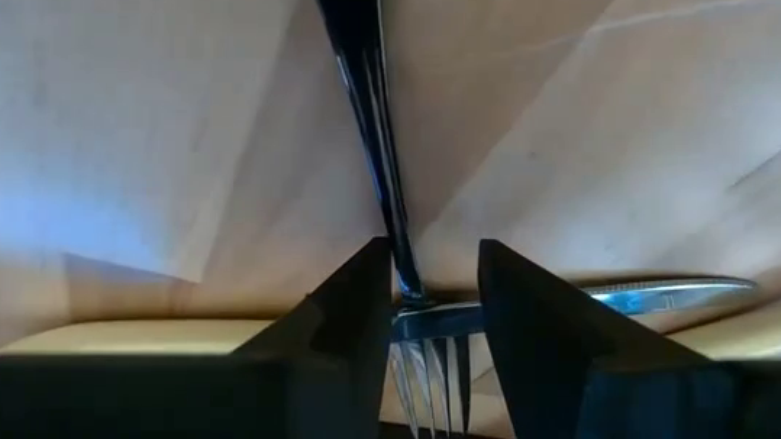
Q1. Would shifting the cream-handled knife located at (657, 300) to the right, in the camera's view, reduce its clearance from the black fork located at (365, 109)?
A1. no

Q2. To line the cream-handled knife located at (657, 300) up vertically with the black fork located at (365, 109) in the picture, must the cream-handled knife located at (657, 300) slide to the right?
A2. no

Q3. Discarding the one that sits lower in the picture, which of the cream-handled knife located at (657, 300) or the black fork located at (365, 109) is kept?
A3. the black fork

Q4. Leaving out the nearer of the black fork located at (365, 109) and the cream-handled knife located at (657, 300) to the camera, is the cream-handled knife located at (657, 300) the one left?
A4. yes

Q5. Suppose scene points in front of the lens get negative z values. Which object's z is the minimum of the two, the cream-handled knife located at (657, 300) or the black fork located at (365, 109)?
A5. the cream-handled knife

